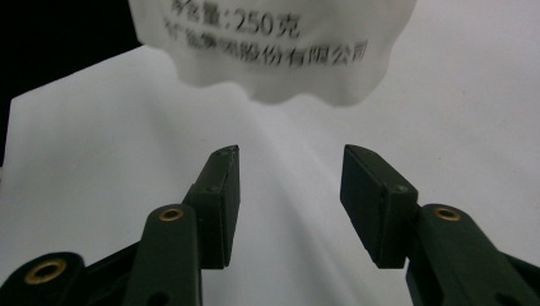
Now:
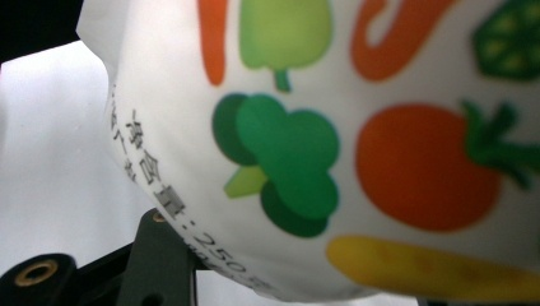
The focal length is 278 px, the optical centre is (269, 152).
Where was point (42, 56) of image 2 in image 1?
[47, 90]
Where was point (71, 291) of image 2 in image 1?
on the gripper
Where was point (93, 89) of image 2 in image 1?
[91, 124]
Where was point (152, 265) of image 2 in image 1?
on the gripper
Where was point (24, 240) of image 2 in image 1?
hidden
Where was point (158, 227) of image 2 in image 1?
on the gripper
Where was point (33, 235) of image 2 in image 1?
hidden
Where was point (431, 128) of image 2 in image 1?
out of view
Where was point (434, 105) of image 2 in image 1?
out of view
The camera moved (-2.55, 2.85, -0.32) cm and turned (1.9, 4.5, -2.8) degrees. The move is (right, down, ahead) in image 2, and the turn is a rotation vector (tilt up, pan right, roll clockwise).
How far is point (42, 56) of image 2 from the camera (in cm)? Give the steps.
Same point in image 1: (47, 90)
Lens distortion: small
With the camera's turn undone = (47, 90) rotated by (-1.9, -4.5, 2.8) degrees = (14, 84)
Parallax in x = 14 - 42 = -28 px
Pixels from centre = 14 - 269 = -255 px
Depth = (focal length × move right - pixels from centre × move ahead) / parallax = (278 × (-2.55) - (-255) × (-0.32)) / (-28) = (-708.9 - 81.6) / (-28) = -790.5 / (-28) = 28.2 cm
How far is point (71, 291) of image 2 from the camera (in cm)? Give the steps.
Same point in image 1: it moves with the camera, so can't triangulate
Estimated depth ≈ 6.2 cm
